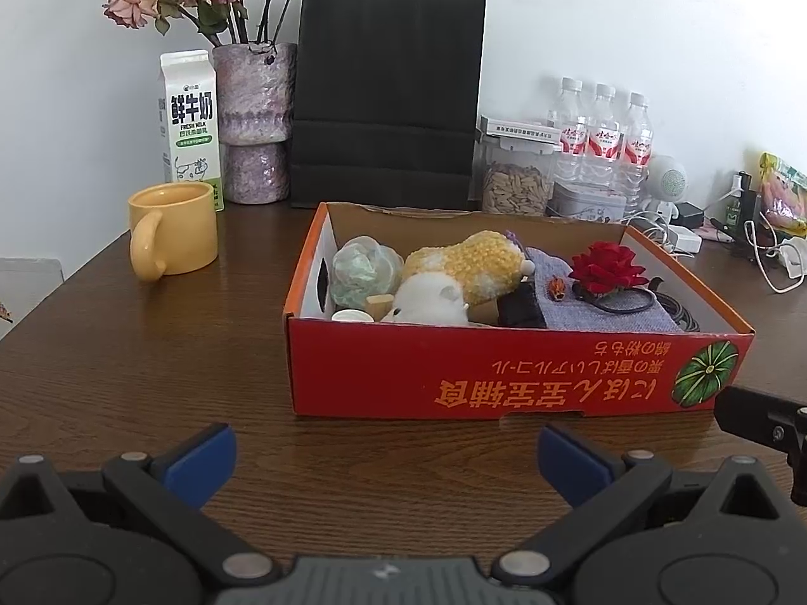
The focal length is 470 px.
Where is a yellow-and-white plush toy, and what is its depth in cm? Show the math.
Pixel: (487, 263)
Opposite edges: (459, 243), (477, 304)
Size in the image = √((477 - 459)² + (304 - 243)²) = 64 px
Actual size ≈ 5.0 cm
Depth = focal length · actual size / size in the image = 470 · 5.0 / 64 = 36.7 cm
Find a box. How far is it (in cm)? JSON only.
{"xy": [346, 369], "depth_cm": 26.5}
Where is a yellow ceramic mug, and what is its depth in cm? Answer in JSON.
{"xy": [174, 229], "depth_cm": 42.9}
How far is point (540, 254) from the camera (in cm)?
37.7
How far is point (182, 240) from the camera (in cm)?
44.1
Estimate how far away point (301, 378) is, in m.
0.27
